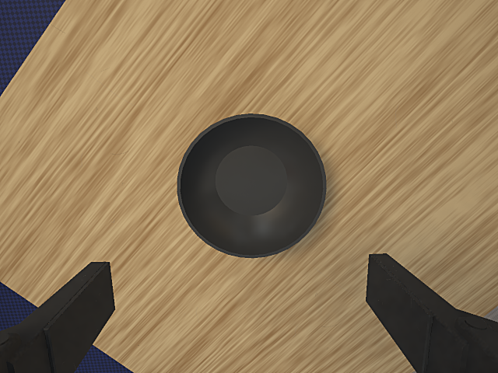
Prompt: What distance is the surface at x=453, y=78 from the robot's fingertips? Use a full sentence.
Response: Measured at the fingertips, my distance to the surface at x=453, y=78 is 27.6 centimetres.

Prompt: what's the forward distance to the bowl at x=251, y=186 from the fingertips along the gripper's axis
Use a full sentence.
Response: For the fingertips to be even with the bowl, the arm must advance 17.6 centimetres.

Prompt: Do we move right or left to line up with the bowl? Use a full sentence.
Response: For alignment with the bowl, the direction of travel is right.

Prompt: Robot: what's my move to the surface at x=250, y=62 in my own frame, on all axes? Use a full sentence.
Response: In the end effector's own frame, reaching the surface at x=250, y=62 takes a move of 1.1 centimetres to the right, 11.5 centimetres up and 17.5 centimetres forward.

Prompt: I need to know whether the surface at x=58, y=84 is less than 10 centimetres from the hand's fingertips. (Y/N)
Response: N.

